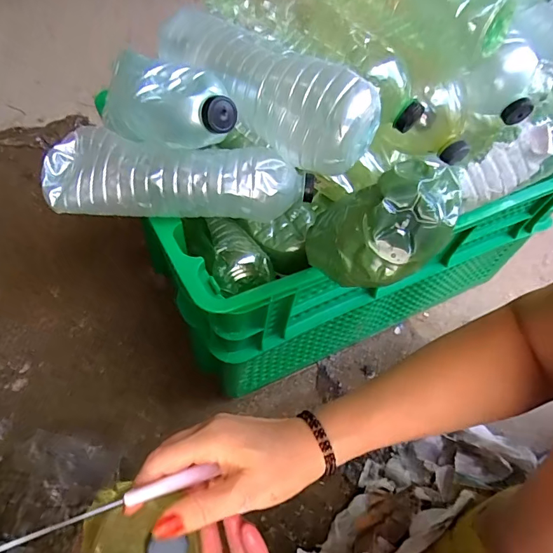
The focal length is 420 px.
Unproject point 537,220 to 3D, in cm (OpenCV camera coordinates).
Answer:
(41.7, -8.9, 69.3)

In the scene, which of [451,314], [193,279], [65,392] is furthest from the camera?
[451,314]

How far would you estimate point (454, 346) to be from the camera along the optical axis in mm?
363

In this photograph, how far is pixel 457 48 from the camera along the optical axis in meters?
0.454

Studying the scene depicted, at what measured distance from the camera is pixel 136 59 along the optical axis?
42.1 cm

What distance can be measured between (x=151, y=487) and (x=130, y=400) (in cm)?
37.8

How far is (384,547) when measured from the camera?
54.1cm

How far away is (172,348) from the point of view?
70.2cm

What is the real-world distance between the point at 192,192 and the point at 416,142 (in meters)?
0.270

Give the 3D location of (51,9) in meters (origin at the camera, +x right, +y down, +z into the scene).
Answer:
(-0.771, -0.911, 1.413)

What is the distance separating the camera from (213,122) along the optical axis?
0.359 m

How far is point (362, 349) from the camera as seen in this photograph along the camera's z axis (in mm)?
754

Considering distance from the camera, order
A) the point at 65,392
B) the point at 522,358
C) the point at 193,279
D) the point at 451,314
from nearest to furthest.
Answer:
1. the point at 522,358
2. the point at 193,279
3. the point at 65,392
4. the point at 451,314

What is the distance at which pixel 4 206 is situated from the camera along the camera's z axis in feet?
2.934

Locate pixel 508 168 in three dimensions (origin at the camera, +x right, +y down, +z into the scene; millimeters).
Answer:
(261, -121, 486)

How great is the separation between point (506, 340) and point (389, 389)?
0.330 ft

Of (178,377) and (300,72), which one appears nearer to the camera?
(300,72)

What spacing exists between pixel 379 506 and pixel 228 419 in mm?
334

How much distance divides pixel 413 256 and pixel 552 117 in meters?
0.335

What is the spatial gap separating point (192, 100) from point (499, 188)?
0.359m

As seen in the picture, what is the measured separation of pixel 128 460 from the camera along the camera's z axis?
23.81 inches

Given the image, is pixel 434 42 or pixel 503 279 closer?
pixel 434 42

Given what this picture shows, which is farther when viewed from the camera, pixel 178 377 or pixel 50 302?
pixel 50 302
